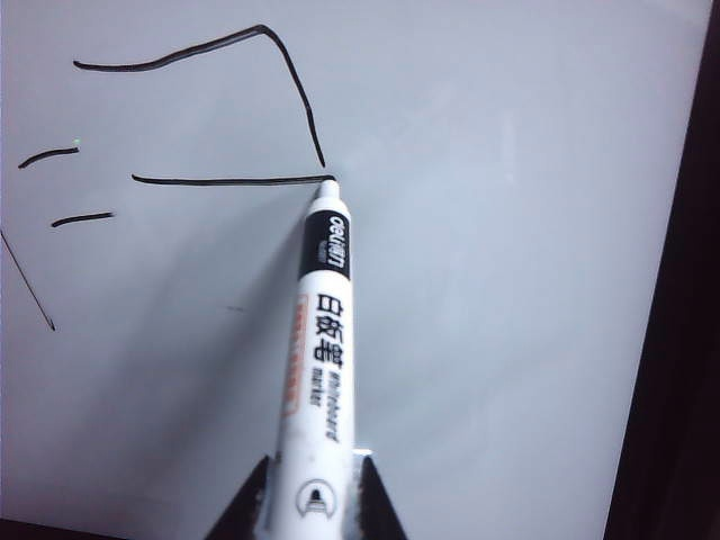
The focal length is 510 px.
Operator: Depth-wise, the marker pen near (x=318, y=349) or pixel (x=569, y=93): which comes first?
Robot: marker pen near (x=318, y=349)
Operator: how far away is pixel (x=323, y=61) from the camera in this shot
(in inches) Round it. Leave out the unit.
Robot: 6
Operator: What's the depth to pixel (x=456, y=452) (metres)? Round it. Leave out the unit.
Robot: 0.26
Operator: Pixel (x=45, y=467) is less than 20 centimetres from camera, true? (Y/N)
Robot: N
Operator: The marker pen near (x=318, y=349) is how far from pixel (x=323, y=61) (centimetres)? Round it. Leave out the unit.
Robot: 10
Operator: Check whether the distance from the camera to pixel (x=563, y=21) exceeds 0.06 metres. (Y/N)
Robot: Y
